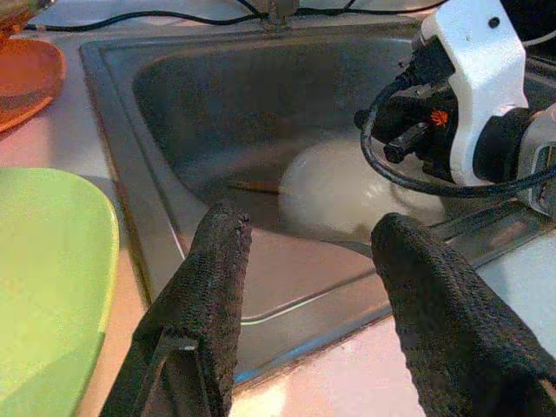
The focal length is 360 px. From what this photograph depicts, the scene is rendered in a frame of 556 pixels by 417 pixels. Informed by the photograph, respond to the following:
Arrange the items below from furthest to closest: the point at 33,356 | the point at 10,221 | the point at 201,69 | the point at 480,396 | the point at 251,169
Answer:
the point at 251,169, the point at 201,69, the point at 10,221, the point at 33,356, the point at 480,396

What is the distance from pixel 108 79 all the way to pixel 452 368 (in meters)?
0.371

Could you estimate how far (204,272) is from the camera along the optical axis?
0.071 meters

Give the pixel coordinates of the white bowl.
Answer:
(340, 191)

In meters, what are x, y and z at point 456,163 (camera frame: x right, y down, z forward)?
(0.109, -0.031, 0.220)

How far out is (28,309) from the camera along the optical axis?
145mm

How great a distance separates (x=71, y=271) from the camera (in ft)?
0.518

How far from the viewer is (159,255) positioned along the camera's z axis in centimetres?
17.5

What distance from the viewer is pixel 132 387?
0.178ft

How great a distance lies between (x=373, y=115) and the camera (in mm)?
217

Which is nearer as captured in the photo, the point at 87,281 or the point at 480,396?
the point at 480,396

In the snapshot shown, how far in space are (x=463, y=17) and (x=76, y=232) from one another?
229 millimetres

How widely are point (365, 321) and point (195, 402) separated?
0.110 meters

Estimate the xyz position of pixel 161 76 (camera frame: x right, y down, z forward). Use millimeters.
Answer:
(-133, -150, 382)

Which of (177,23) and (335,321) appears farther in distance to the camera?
(177,23)

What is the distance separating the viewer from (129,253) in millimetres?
178

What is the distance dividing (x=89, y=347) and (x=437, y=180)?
24.6 cm

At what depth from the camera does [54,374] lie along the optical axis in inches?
4.91
